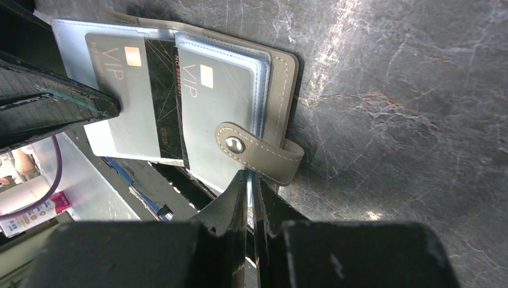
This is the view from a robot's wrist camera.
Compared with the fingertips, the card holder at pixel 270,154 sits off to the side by 0.9 cm right.
